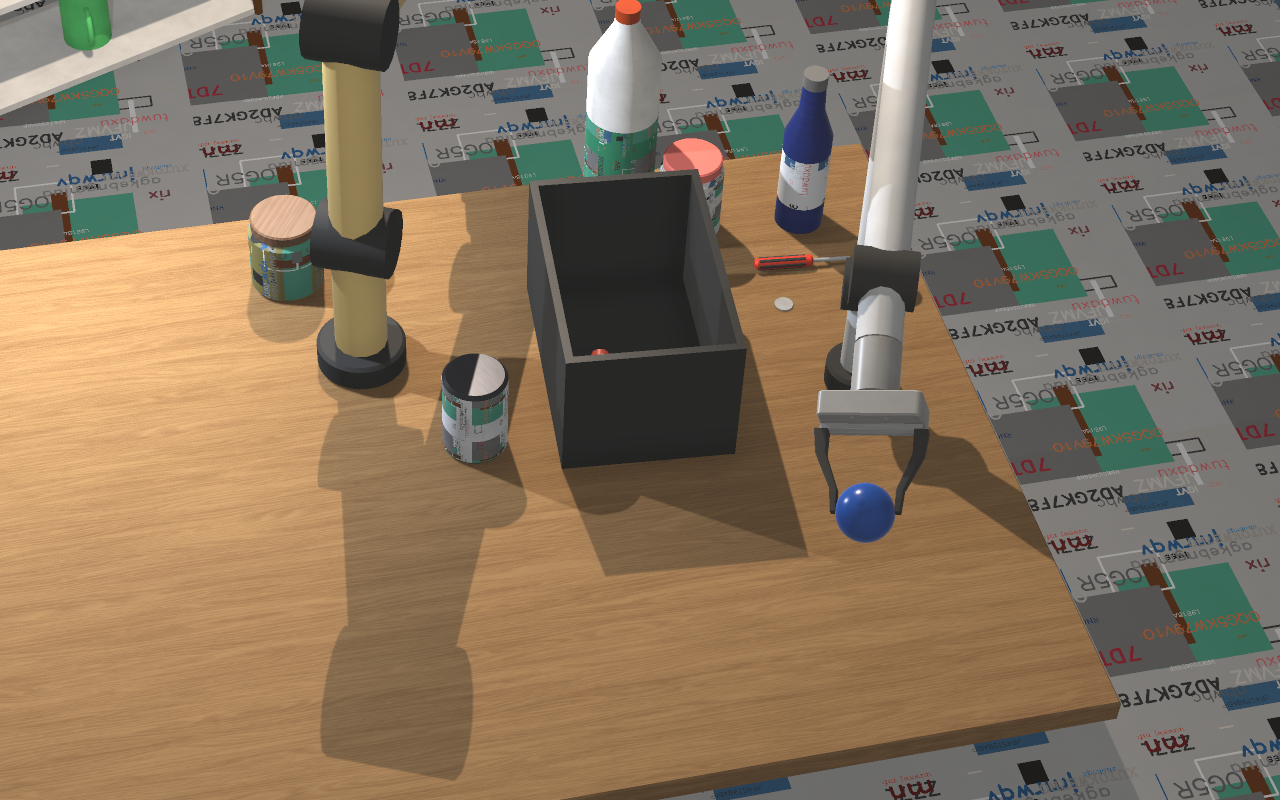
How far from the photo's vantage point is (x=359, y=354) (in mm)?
2878

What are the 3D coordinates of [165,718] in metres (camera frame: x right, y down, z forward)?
(-0.486, 0.326, 2.557)

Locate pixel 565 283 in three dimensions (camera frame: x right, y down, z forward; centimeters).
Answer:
(-9.0, -14.1, 302.0)

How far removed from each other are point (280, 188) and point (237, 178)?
79 millimetres

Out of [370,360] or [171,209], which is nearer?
[370,360]

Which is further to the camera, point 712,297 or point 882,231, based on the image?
point 712,297

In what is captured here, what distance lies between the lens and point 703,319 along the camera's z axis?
292.9 cm

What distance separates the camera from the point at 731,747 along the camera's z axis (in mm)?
2567

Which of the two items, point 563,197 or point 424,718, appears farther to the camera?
point 563,197

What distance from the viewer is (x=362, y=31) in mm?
2545

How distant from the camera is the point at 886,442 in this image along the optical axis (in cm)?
287.6

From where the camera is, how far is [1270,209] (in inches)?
172.71

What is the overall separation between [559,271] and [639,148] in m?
0.178

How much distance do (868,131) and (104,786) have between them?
2363 millimetres

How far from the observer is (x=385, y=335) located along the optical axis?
2888 mm

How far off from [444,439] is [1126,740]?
4.147 feet

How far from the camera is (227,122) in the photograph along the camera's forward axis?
441.1 cm
